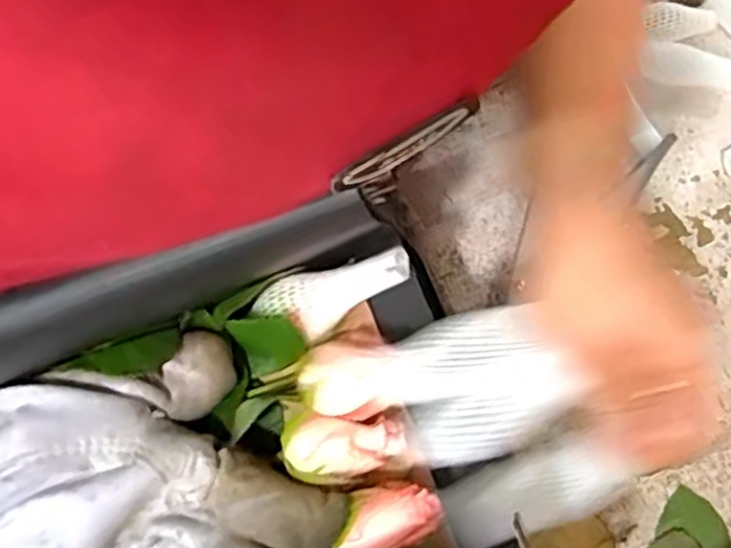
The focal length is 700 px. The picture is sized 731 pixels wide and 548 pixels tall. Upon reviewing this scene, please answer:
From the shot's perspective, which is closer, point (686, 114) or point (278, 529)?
point (278, 529)

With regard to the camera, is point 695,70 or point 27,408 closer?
point 27,408

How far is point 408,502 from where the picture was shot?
0.954 ft

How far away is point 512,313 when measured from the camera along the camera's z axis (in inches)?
10.99

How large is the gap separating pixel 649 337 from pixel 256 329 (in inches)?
6.49

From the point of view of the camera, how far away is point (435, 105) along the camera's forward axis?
182 mm

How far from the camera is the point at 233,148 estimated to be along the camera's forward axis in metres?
0.15

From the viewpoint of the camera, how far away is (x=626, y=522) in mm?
389

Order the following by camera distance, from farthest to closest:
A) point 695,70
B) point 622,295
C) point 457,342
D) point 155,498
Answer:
point 695,70, point 155,498, point 457,342, point 622,295

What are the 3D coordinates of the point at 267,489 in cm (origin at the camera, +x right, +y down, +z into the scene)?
(-3.5, 8.4, 29.8)

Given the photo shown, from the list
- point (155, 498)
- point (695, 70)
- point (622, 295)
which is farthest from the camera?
point (695, 70)

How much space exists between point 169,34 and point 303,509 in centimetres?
21.8

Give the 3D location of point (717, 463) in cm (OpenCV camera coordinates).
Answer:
(20.3, 11.0, 38.2)

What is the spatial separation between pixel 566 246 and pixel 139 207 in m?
0.16

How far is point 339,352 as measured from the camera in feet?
1.00

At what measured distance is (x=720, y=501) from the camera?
37.9 cm

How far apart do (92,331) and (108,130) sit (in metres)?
0.18

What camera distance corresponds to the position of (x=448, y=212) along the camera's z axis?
43.1 centimetres

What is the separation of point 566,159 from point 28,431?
23.2 cm

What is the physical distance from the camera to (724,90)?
0.40m

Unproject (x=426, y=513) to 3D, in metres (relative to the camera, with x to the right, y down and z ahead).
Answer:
(0.026, 0.095, 0.289)

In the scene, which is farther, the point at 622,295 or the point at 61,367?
the point at 61,367

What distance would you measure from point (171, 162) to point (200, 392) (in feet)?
0.64
